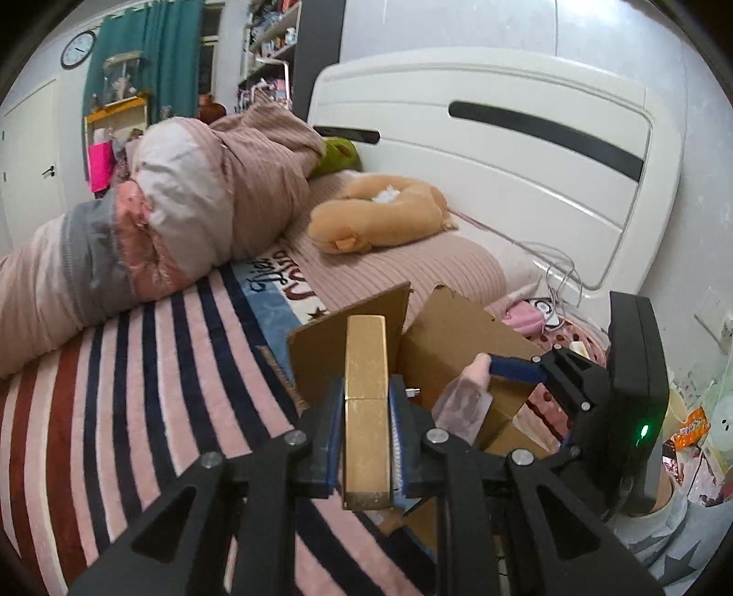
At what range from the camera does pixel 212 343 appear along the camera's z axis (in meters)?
0.428

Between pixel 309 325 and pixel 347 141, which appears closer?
pixel 309 325

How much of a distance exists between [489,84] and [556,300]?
0.573m

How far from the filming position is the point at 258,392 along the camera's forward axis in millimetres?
362

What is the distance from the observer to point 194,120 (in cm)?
42.2

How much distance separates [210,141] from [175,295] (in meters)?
0.336

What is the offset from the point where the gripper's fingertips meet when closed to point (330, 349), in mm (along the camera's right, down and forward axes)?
(-31, 0, 118)

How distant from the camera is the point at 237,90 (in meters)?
1.908

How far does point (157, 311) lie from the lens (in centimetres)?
47.7

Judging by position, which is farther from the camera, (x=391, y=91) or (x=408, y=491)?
(x=391, y=91)

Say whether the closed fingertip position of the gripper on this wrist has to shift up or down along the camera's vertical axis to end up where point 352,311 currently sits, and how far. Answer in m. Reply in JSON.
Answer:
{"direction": "up", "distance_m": 0.034}

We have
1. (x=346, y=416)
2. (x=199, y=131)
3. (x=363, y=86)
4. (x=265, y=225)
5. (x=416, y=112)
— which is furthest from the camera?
(x=363, y=86)

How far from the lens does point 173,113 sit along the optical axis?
1.594m

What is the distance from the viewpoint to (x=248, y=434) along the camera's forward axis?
0.308m

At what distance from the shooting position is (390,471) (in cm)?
9.0

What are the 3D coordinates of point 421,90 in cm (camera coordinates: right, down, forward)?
(17.4, -68.2, 66.2)

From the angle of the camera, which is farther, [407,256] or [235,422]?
[407,256]

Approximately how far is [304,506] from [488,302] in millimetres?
408

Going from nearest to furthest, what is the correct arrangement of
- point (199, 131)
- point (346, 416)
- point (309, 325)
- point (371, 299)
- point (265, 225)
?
1. point (346, 416)
2. point (309, 325)
3. point (371, 299)
4. point (199, 131)
5. point (265, 225)

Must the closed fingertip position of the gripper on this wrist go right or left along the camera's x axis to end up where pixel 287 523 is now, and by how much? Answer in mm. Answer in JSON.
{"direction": "left", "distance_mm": 17}

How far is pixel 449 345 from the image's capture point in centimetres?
27.6

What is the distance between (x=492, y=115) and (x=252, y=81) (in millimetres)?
2138

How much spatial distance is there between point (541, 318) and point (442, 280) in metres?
0.211

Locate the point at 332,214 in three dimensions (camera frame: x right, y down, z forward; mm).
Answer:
(-63, -181, 505)

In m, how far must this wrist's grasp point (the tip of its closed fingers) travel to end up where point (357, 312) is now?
0.119

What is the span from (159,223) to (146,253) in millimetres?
84

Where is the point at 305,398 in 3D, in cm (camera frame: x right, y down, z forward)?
(-5.9, 8.6, 26.2)
